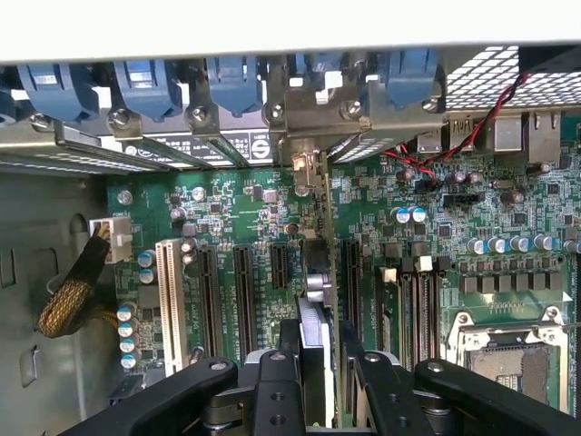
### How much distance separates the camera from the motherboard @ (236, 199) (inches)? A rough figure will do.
8 in

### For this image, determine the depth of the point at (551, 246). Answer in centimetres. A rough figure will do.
20 cm

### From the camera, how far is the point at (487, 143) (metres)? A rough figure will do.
0.18 m

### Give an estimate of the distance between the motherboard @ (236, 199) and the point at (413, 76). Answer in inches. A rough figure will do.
5 in

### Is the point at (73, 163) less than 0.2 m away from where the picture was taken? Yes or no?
Yes

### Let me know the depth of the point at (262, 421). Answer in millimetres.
74 mm

